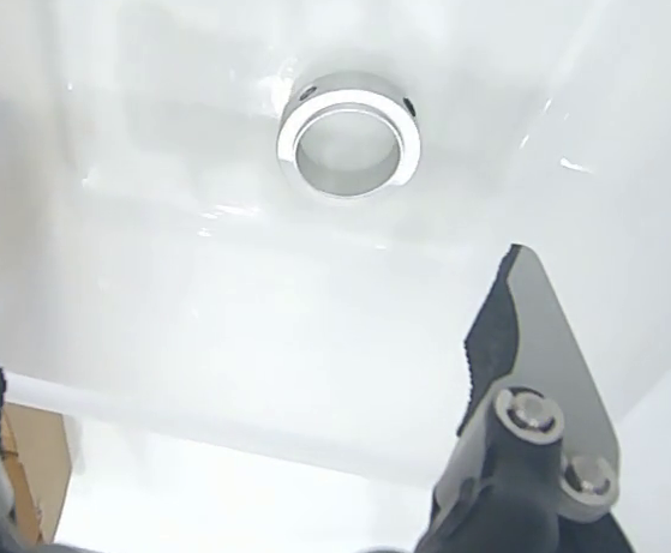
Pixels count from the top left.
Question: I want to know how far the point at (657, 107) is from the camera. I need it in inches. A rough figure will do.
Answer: 8 in

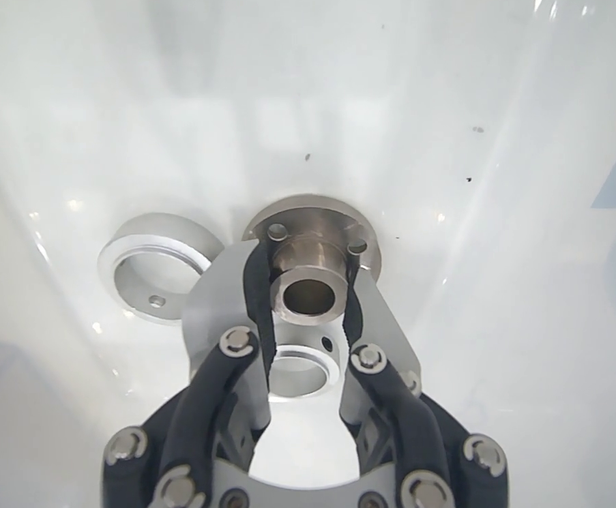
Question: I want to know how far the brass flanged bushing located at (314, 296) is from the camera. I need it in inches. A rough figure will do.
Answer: 5 in

